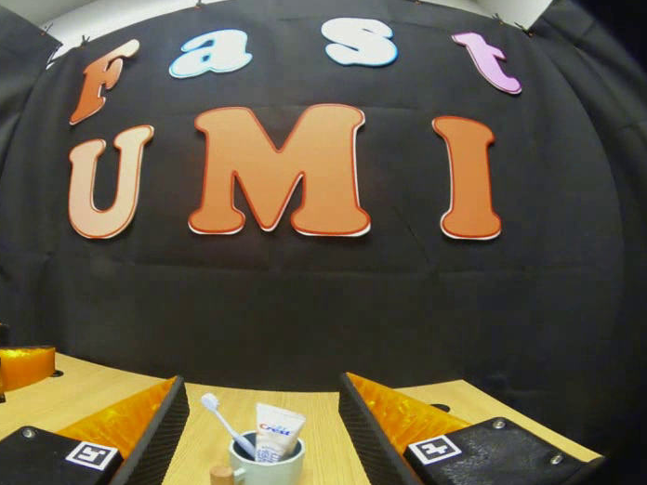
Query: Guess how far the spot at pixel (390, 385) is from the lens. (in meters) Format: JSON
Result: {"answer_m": 0.582}
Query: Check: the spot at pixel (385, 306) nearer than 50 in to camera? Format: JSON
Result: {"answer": true}
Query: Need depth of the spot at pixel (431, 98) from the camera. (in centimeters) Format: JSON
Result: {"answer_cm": 60.0}
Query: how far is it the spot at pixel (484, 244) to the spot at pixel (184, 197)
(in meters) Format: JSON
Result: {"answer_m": 0.657}
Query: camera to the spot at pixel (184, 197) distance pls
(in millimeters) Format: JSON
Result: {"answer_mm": 582}
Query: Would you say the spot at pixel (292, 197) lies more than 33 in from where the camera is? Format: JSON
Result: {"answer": false}
